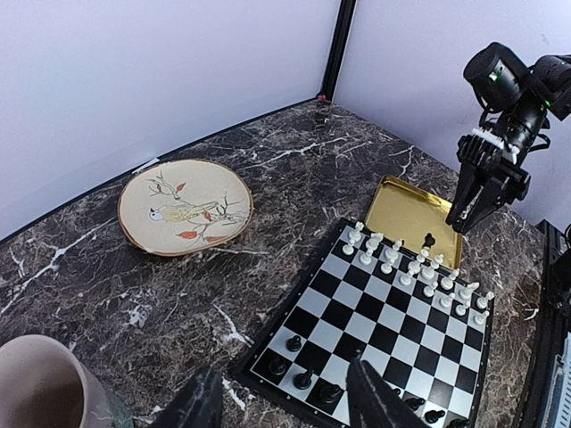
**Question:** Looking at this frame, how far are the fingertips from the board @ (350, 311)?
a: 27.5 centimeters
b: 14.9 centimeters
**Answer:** a

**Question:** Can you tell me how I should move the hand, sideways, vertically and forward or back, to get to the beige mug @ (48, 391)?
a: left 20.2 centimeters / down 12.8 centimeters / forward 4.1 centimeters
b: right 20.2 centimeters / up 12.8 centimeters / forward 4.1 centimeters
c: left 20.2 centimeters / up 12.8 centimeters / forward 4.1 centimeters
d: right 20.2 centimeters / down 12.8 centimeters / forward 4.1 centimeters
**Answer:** a

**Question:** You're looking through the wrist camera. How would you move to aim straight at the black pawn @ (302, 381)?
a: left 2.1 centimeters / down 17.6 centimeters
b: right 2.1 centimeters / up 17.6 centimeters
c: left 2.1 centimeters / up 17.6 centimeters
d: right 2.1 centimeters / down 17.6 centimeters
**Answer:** d

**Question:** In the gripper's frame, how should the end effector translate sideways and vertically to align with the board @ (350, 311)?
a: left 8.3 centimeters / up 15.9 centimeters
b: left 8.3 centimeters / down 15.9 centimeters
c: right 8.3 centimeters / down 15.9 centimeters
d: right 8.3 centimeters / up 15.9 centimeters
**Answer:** c

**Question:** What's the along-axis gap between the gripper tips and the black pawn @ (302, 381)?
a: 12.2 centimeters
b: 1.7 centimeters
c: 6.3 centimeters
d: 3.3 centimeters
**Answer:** a

